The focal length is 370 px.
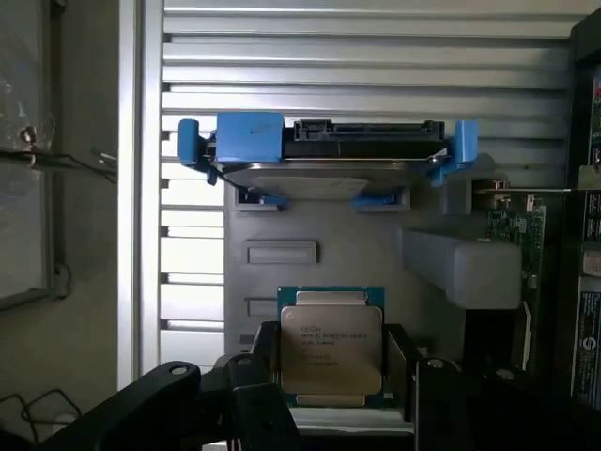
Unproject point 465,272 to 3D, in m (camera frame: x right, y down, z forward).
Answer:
(0.073, 0.019, 0.162)

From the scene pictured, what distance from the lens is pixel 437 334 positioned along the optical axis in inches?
11.68

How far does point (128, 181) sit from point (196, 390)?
0.254m

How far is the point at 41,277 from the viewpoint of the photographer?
41.24 inches

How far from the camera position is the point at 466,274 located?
161 mm

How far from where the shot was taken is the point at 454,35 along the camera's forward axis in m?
0.295

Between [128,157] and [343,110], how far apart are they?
7.16 inches

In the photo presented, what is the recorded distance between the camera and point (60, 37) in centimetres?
110.4

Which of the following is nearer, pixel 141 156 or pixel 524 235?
pixel 524 235

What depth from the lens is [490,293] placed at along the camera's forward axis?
6.30 inches

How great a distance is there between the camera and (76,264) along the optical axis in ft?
3.799

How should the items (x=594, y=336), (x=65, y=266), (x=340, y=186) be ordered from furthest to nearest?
(x=65, y=266)
(x=594, y=336)
(x=340, y=186)

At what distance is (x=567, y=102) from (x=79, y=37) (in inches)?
50.68

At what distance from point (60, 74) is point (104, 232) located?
1.617 ft

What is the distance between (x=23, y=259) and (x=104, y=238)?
214 millimetres

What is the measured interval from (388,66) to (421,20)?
0.148 feet

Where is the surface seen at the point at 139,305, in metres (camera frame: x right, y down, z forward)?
(-0.138, 0.065, 0.316)

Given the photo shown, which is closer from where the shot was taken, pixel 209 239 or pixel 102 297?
pixel 209 239

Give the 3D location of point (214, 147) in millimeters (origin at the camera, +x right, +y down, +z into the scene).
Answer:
(-34, -33, 149)

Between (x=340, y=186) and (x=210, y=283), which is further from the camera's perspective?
(x=210, y=283)

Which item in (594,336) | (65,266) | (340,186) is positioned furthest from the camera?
(65,266)

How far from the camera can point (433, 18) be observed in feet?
0.967

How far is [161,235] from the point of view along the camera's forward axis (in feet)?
1.022
